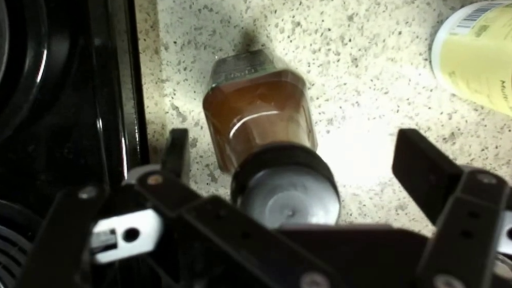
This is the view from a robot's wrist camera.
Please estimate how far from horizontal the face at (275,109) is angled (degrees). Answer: about 58°
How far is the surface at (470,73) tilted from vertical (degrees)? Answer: about 2°
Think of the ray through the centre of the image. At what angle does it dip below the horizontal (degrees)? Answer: about 69°
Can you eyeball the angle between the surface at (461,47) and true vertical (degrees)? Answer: about 1°
